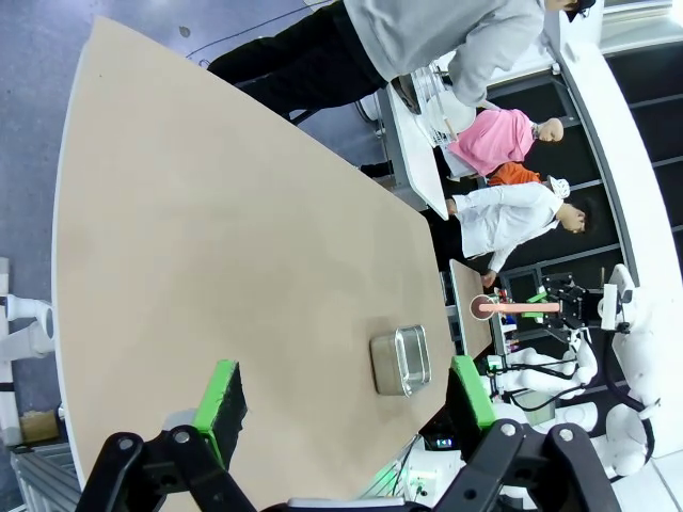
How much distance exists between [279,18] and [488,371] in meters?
2.731

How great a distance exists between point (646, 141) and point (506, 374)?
3470 mm

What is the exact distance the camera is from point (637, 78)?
3.311 meters

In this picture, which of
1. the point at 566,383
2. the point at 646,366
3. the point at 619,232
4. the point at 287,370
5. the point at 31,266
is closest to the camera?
the point at 287,370

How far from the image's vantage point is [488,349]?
2921 mm

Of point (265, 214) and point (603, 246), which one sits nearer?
point (265, 214)

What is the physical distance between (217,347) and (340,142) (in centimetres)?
274.2

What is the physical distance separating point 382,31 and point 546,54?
13.738 feet

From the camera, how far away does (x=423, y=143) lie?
169.8 cm

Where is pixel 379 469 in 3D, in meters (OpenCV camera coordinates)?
(0.068, 0.361, 0.604)

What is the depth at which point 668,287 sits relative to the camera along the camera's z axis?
306.7cm

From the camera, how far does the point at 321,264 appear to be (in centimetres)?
59.5

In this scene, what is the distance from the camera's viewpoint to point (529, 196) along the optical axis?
2051mm

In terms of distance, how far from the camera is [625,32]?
324.2cm

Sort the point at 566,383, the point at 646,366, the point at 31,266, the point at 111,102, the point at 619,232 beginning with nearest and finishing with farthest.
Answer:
the point at 111,102
the point at 646,366
the point at 31,266
the point at 566,383
the point at 619,232

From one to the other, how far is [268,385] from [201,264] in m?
0.158

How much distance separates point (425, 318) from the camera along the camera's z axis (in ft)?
3.348

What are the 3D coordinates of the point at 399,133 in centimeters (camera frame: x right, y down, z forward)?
(21.8, -47.2, 136.6)

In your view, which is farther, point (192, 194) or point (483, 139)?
point (483, 139)

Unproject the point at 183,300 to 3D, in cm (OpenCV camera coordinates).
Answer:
(-14.9, 3.6, 34.5)

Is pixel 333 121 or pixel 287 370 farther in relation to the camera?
pixel 333 121

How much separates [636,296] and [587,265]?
3.985 metres

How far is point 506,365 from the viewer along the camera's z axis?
8.589 ft
